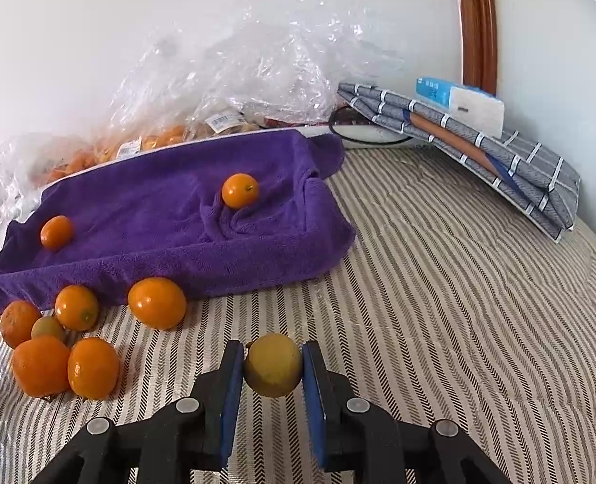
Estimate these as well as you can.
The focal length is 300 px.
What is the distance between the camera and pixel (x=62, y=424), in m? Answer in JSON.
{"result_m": 0.104}
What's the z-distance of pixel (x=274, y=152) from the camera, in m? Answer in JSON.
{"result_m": 0.313}
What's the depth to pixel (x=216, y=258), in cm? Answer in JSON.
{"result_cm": 16.4}
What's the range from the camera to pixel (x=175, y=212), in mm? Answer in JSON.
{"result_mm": 255}
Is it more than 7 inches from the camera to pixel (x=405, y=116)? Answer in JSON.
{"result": true}
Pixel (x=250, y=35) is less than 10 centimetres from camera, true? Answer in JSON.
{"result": false}
